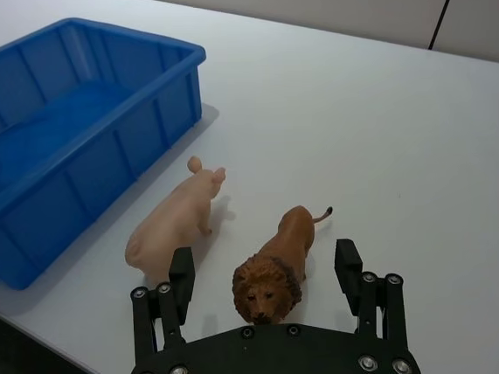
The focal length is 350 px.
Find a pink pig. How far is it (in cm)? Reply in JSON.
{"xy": [173, 227], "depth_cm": 20.8}
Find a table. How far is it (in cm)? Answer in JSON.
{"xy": [370, 130], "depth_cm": 34.3}
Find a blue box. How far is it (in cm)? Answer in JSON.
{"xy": [29, 192], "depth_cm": 19.4}
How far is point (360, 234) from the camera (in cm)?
25.5
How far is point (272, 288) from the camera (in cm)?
15.3
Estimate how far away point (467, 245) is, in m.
0.246
